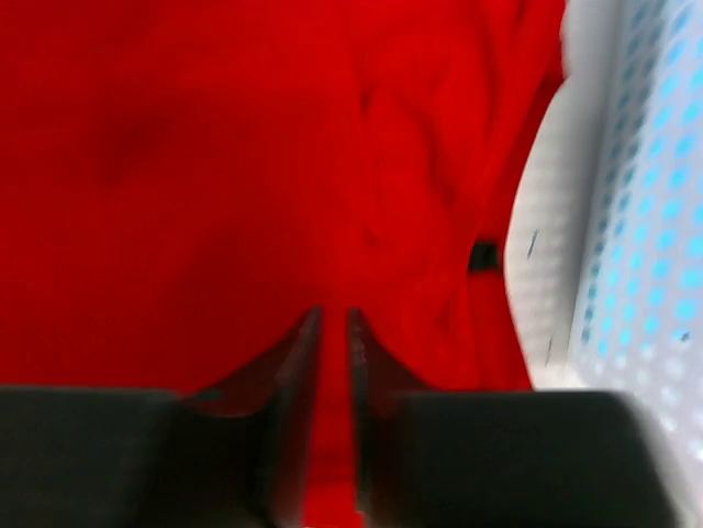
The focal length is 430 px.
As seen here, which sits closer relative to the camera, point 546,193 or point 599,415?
point 599,415

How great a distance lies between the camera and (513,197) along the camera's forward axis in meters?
0.197

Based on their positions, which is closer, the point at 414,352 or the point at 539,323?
the point at 414,352

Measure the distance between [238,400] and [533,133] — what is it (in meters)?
0.178

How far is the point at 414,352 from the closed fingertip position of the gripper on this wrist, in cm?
5.5

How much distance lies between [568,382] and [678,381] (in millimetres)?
97

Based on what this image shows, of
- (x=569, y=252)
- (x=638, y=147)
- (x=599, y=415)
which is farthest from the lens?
(x=569, y=252)

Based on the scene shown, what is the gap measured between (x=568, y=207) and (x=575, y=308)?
54 mm

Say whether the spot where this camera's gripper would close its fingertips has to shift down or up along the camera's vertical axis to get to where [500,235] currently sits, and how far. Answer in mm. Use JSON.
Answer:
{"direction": "up", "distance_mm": 33}

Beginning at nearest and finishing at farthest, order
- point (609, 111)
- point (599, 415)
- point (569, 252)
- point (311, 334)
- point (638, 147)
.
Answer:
1. point (599, 415)
2. point (311, 334)
3. point (638, 147)
4. point (609, 111)
5. point (569, 252)

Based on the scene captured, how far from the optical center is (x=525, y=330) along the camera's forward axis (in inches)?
8.55

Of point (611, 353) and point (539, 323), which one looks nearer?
point (611, 353)

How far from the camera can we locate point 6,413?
32mm

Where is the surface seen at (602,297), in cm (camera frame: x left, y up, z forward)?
(-11.1, -1.2, 18.9)

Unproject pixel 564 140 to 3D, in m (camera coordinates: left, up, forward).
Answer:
(-0.098, 0.060, 0.198)

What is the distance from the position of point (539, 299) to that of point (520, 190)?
0.186 ft

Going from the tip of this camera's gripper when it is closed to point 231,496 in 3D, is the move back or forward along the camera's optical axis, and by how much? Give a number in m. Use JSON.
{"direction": "back", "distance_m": 0.095}

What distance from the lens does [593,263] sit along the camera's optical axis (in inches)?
7.77

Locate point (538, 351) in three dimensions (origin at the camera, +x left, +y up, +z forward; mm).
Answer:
(-97, -42, 222)

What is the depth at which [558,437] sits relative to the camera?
31 millimetres

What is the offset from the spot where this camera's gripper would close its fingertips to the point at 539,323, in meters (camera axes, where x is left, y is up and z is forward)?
(-0.102, -0.011, 0.069)

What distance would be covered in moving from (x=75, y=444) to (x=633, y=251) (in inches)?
7.47

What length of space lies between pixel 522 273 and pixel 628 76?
9.3 centimetres

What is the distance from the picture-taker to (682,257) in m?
0.139

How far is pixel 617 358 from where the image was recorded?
176mm

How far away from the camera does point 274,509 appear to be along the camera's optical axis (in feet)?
0.237

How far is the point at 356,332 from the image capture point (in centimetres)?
11.7
